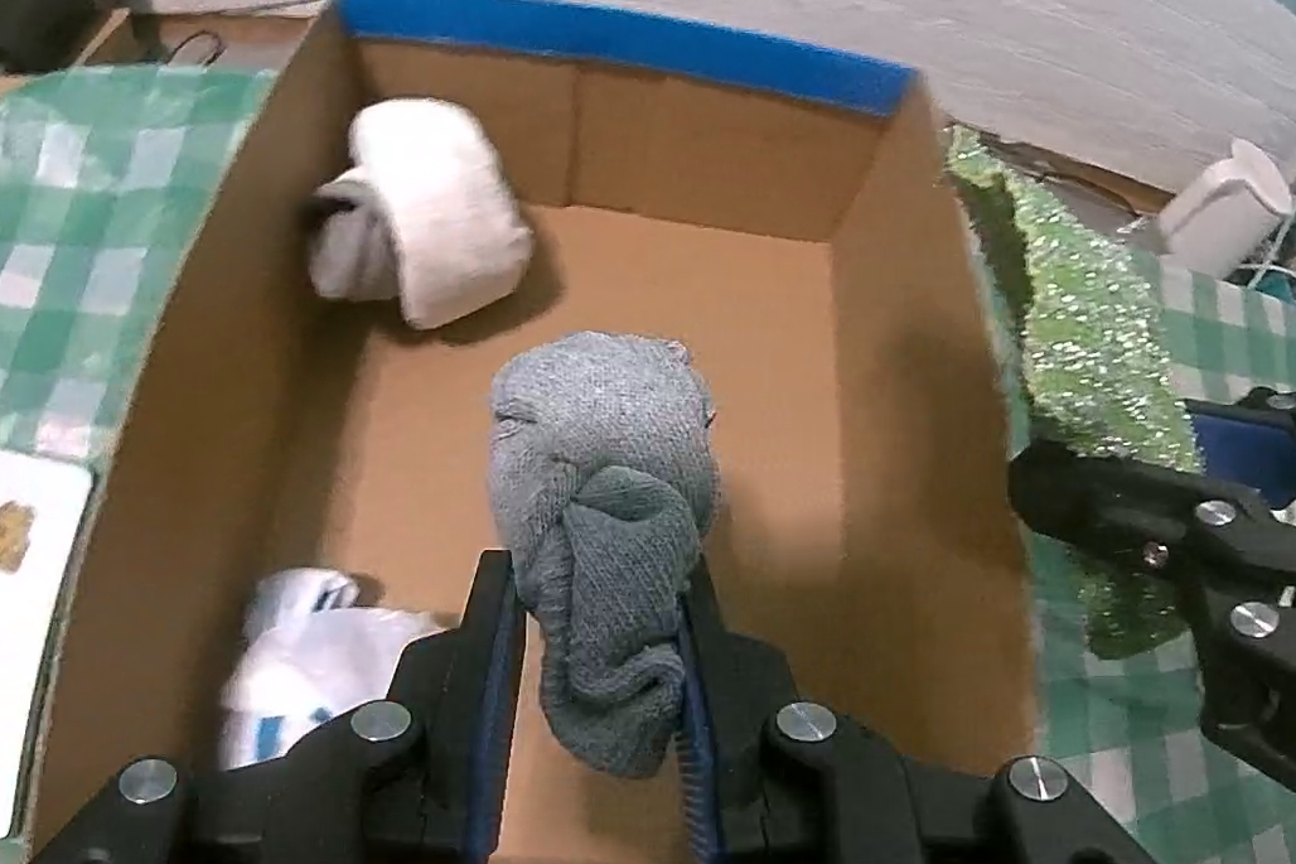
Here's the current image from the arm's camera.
### Which vertical line of a 3x3 composition grid lies farther from the white sock roll: left or right?
A) right
B) left
A)

### Would a camera move just long enough to touch the knotted grey sock seen at [607, 483] be too short to touch the white sock roll?
A) yes
B) no
A)

### Turn the image a quarter turn counterclockwise. Which of the knotted grey sock seen at [607, 483] or the white sock roll would then be further right?
A) the white sock roll
B) the knotted grey sock
B)

### If something struck the open cardboard box seen at [907, 332] on its right as seen in the photo, would the open cardboard box seen at [907, 332] move toward the middle or the edge of the frame?
A) the edge
B) the middle
B)

### Suppose the white sock roll and the knotted grey sock seen at [607, 483] traded spots. Would the white sock roll then be nearer the camera than the knotted grey sock seen at [607, 483]?
A) yes
B) no
A)

### If the items were numbered upward starting from the bottom of the picture, which of the knotted grey sock seen at [607, 483] or the white sock roll gets the smaller number?
A) the knotted grey sock
B) the white sock roll
A)

